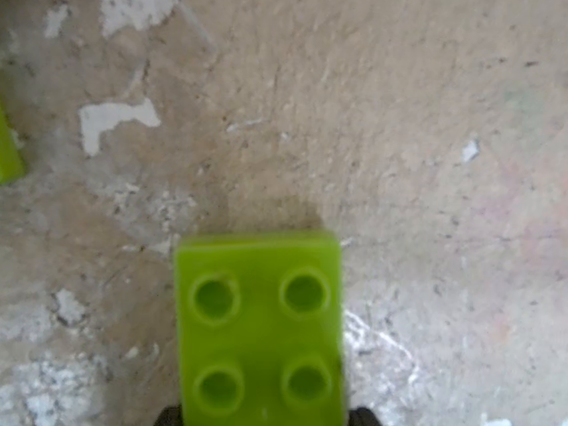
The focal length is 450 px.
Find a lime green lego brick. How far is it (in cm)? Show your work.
Location: (257, 284)
Edges: (183, 411), (344, 402)
Size in pixels = √((344 - 183)² + (411 - 402)²) = 161 px
Real size ≈ 3.0 cm
Distance from the camera = focal length · real size / size in pixels = 450 · 3.0 / 161 = 8.4 cm
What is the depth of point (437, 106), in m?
0.10
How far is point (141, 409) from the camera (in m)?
0.10
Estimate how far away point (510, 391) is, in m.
0.11
